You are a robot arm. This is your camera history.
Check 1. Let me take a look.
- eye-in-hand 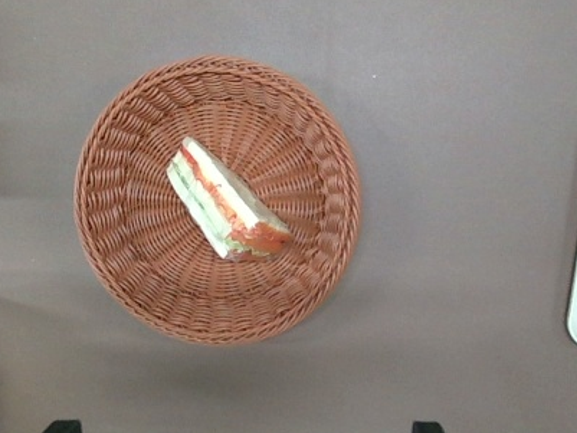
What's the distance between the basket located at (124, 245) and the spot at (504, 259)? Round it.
Approximately 0.42 m.

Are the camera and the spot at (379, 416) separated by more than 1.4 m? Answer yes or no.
No.

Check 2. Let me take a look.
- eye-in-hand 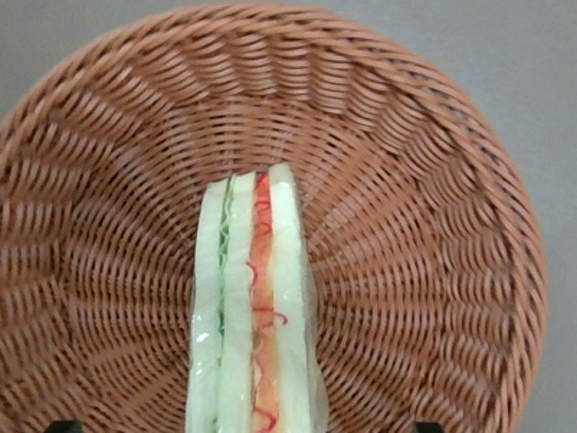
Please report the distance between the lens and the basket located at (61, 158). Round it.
0.29 m, roughly.

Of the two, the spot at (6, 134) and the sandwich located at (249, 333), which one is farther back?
The spot at (6, 134), by depth.

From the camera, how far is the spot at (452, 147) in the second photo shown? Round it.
0.26 m, roughly.

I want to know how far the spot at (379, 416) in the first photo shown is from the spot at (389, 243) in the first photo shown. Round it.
Close to 0.21 m.

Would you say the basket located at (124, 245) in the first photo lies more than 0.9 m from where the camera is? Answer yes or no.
No.

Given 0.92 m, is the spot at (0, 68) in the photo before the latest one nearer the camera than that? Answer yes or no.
Yes.

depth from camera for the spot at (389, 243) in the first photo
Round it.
The spot at (389, 243) in the first photo sits about 0.62 m away.

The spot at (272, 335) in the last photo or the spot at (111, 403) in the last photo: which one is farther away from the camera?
Probably the spot at (111, 403) in the last photo.

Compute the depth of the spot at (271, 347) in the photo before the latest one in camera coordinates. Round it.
Somewhere near 0.64 m.

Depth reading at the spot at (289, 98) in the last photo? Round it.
Around 0.30 m.

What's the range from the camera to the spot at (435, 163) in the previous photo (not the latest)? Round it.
The spot at (435, 163) in the previous photo (not the latest) sits about 0.61 m away.

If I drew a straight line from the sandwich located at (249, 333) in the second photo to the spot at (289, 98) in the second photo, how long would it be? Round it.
My estimate is 0.13 m.

